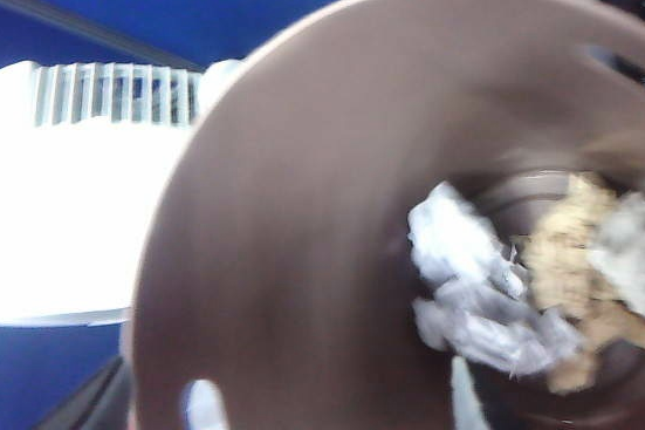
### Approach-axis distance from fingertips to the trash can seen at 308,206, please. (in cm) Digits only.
15.2

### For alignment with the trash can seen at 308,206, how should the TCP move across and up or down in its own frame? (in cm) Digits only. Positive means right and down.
-0.9, 7.3

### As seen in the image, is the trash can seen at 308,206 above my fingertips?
yes

